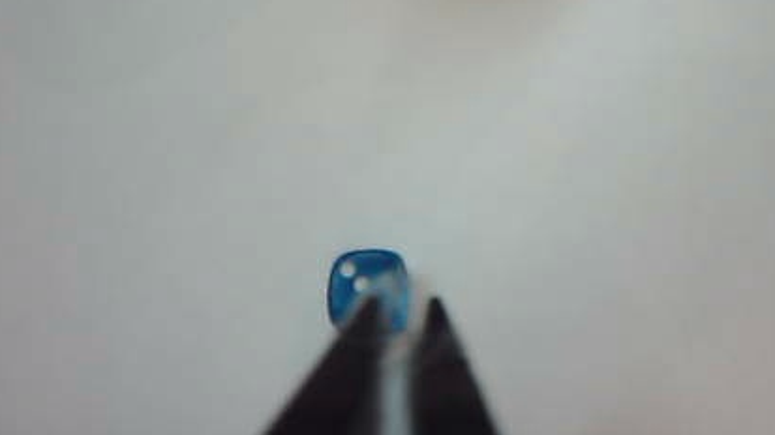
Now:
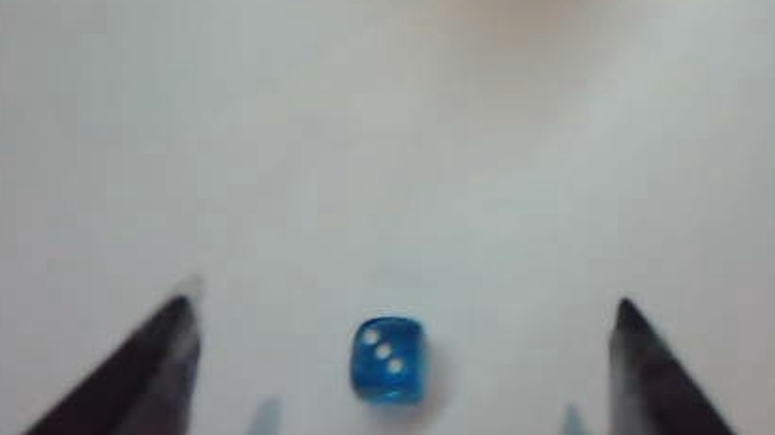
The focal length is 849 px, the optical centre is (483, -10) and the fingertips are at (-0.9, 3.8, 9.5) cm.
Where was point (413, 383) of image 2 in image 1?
[392, 312]
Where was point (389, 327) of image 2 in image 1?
[366, 260]
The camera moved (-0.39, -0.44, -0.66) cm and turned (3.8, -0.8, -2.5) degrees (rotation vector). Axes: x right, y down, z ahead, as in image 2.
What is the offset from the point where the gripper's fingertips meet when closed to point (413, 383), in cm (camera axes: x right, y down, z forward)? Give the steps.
Same point in image 1: (392, 312)
Lens distortion: small
With the camera's turn undone = (392, 312) rotated by (-3.8, 0.8, 2.5) degrees = (386, 373)
Shift in x = 386 − 413 = -27 px
Pixels from centre = 386 − 483 = -97 px
Depth = (focal length × move right − pixels from centre × move ahead) / shift = (849 × (-0.39) − (-97) × (-0.66)) / (-27) = (-331.11 − 64.02) / (-27) = -395.13 / (-27) = 14.6 cm
Right of the camera = (x − centre x) × depth / focal length = (413 − 483) × 14.6 / 849 = -1.2 cm
Down from the camera = (y − centre y) × depth / focal length = (383 − (-10)) × 14.6 / 849 = 6.8 cm
From the fingertips = (right, down, depth) − fingertips = (-1.2, 6.8, 14.6) − (-0.9, 3.8, 9.5) = (-0.3, 3.0, 5.1) cm
Between the fingers? no
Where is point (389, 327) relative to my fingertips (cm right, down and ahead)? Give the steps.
Same point in image 1: (366, 260)
Lens distortion: small
With the camera's turn undone = (366, 260) rotated by (-3.8, 0.8, 2.5) degrees = (362, 318)
Shift in x = 362 − 389 = -27 px
Pixels from centre = 362 − 483 = -121 px
Depth = (focal length × move right − pixels from centre × move ahead) / shift = (849 × (-0.39) − (-121) × (-0.66)) / (-27) = (-331.11 − 79.86) / (-27) = -410.97 / (-27) = 15.2 cm
Right of the camera = (x − centre x) × depth / focal length = (389 − 483) × 15.2 / 849 = -1.7 cm
Down from the camera = (y − centre y) × depth / focal length = (327 − (-10)) × 15.2 / 849 = 6.0 cm
From the fingertips = (right, down, depth) − fingertips = (-1.7, 6.0, 15.2) − (-0.9, 3.8, 9.5) = (-0.8, 2.2, 5.7) cm
Between the fingers? no
